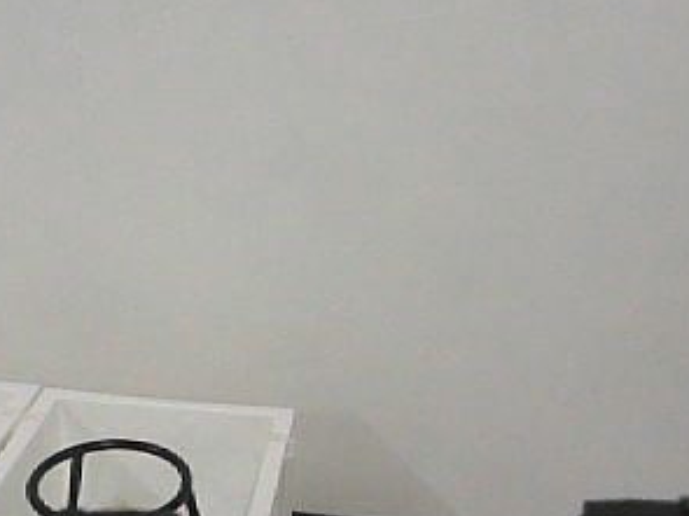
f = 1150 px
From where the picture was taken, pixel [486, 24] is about 0.668 m away.
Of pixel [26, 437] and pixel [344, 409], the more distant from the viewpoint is pixel [344, 409].
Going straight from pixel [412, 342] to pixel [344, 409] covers 0.067 m.
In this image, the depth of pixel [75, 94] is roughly 0.705 m.
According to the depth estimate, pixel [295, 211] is 0.718 m from the camera.
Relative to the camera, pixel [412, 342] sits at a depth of 0.742 m.
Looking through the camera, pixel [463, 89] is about 0.682 m away.
